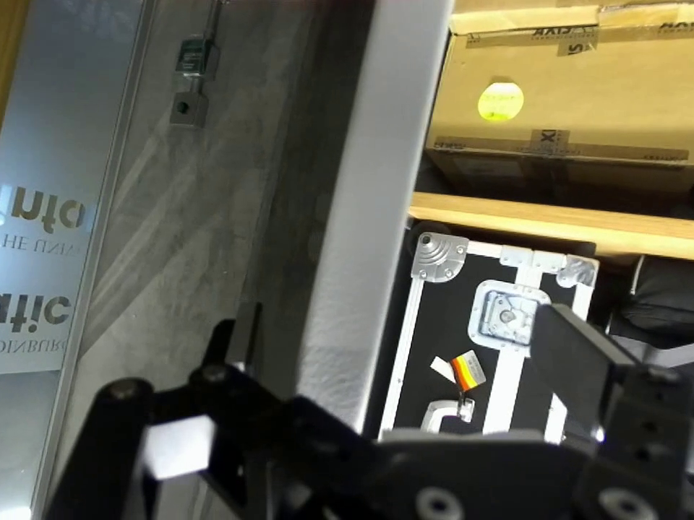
Question: Looking at this photo, what's the depth of the spot at [69, 164]?
[A] 48 centimetres [B] 78 centimetres [C] 128 centimetres
Answer: C

Question: From this vantage point, how far off is the spot at [58, 201]?
[A] 266 centimetres [B] 126 centimetres
Answer: B

Question: Give me the depth of the spot at [155, 101].
[A] 26 centimetres [B] 135 centimetres [C] 45 centimetres [D] 78 centimetres
Answer: B

